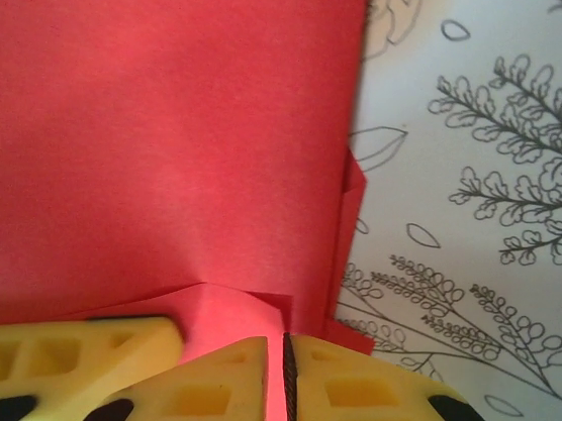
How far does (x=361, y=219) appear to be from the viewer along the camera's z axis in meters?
0.09

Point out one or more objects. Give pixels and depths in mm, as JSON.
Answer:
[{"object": "paper", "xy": [150, 131], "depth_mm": 90}]

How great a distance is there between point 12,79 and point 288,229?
7.5 centimetres

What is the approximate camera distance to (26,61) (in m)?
0.09

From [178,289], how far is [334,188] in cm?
5.3

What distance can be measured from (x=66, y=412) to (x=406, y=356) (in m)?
0.07

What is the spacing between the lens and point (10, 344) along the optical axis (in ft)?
0.31

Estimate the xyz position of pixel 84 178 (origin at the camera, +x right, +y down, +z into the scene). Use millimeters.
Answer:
(-49, -8, 97)

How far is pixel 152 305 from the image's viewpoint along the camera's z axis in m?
0.11

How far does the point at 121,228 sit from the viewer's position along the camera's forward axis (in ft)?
0.33

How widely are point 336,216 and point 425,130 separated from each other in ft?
0.08

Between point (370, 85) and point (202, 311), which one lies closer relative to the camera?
point (370, 85)

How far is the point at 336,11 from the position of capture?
70 millimetres

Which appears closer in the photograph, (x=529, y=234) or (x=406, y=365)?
(x=529, y=234)

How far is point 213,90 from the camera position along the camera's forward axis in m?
0.08

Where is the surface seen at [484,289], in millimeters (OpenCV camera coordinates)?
(38, 15, 73)

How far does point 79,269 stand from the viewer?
106mm

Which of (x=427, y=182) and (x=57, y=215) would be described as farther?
(x=57, y=215)
